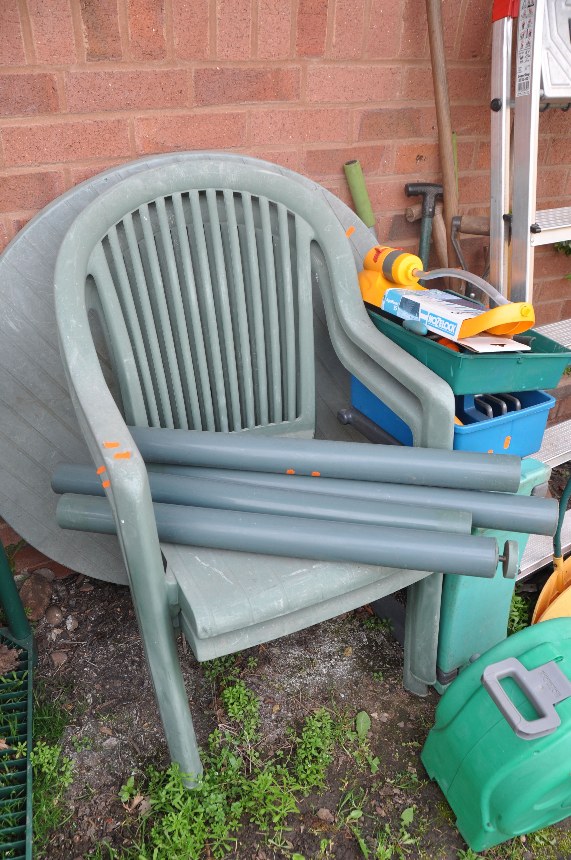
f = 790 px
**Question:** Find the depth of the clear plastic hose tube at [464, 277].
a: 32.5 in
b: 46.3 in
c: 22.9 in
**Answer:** b

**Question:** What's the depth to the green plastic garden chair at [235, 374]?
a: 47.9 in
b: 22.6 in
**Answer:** a

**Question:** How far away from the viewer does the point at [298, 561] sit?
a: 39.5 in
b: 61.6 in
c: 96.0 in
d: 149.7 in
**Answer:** a

